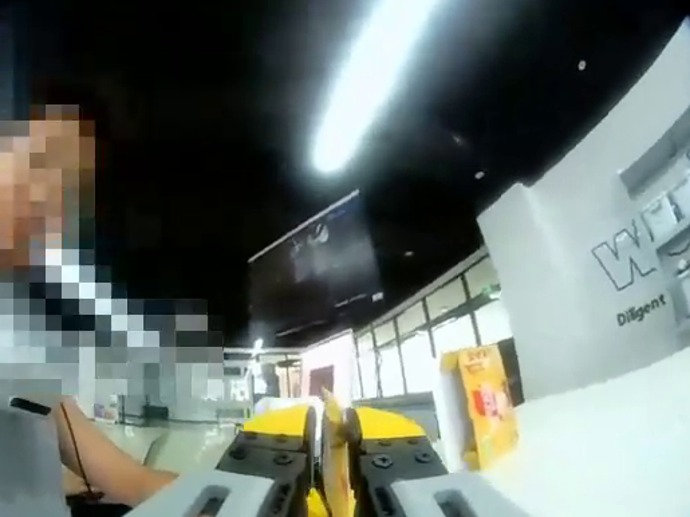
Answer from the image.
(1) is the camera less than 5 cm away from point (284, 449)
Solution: No.
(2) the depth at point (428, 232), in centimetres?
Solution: About 320.9 cm.
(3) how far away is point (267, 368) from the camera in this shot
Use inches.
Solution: 180.4 in from the camera.
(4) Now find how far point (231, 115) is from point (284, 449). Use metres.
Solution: Best guess: 2.143 m.
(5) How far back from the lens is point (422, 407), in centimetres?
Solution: It's about 336.2 cm away.
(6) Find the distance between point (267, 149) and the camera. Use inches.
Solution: Point (267, 149) sits about 79.7 in away.
